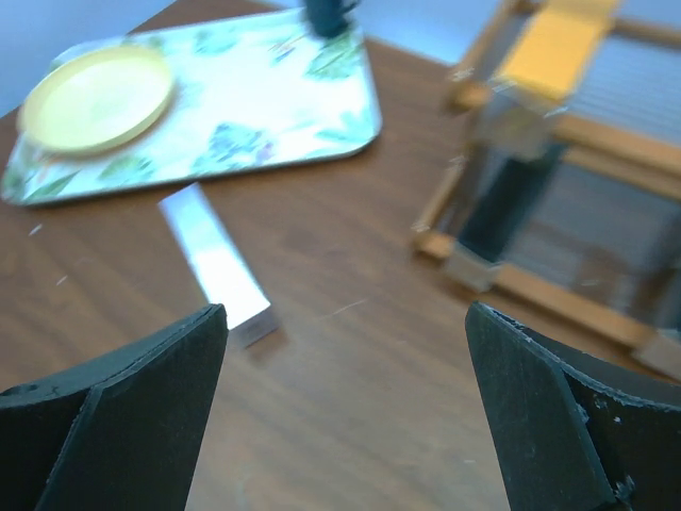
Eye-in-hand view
Operator: Report the depth value at the spot at [621, 241]. Measure in cm. Just the number.
Robot: 39.4
Operator: If you measured straight from the spot at [112, 25] to the spot at [87, 98] with a ruler, what would you get? Measure in cm. Just the number.
Robot: 19.0
Operator: Is the spot at [0, 320] located more distant from the camera compared to the spot at [520, 373]?
Robot: Yep
Operator: By how much does the camera's distance to the spot at [112, 25] exceed its distance to the spot at [6, 215]? Measure in cm. Just the number.
Robot: 18.2
